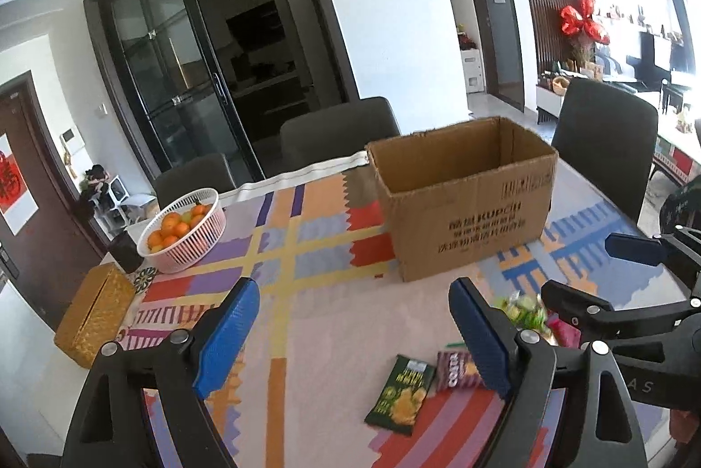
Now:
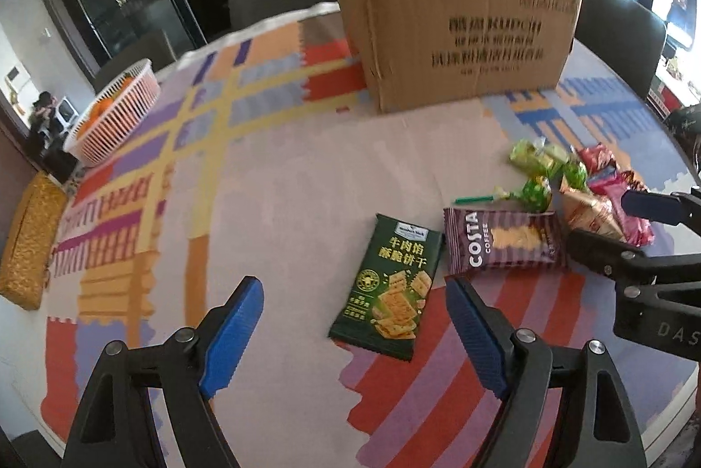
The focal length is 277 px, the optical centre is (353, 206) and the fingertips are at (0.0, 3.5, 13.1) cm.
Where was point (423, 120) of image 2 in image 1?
[433, 286]
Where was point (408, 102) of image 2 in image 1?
[423, 274]
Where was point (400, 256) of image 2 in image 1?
[409, 379]
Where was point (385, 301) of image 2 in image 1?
[398, 404]
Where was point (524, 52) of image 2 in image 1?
[508, 226]
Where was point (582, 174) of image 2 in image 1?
[538, 320]
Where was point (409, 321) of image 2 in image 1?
[411, 414]
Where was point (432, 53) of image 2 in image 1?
[438, 245]
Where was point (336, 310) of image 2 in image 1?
[369, 409]
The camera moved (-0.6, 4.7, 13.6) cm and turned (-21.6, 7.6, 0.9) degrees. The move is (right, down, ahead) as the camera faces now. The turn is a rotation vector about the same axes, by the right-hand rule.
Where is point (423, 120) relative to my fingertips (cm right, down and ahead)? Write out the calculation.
In image 1: (433, 286)
Lens distortion: too large to triangulate
Estimated depth ≈ 24.4 cm
Right of the camera ≈ 6.5 cm
Down from the camera ≈ -8.1 cm
From the fingertips = (right, down, depth) - fingertips = (6.5, -8.1, 24.4) - (0.0, 3.5, 13.1) = (6.5, -11.6, 11.3) cm
Would closing now pinch that exact spot? no
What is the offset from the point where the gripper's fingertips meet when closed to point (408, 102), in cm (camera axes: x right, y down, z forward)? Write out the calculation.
In image 1: (423, 274)
Lens distortion: too large to triangulate
Estimated depth ≈ 24.4 cm
Right of the camera ≈ 5.2 cm
Down from the camera ≈ -9.9 cm
From the fingertips = (right, down, depth) - fingertips = (5.2, -9.9, 24.4) - (0.0, 3.5, 13.1) = (5.2, -13.4, 11.3) cm
Would closing now pinch that exact spot? no
